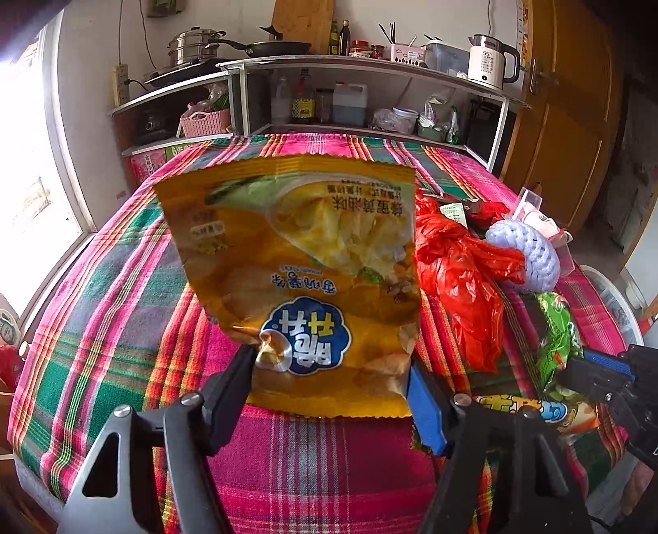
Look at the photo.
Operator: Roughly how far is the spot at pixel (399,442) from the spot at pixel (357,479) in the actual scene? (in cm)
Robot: 2.5 cm
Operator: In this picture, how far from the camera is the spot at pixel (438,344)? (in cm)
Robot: 12.7 cm
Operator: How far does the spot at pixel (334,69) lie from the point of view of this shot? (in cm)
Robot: 86.5 cm
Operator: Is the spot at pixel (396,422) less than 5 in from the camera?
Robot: yes
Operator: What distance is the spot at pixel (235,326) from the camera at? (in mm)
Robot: 105 mm
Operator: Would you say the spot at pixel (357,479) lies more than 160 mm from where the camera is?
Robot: no
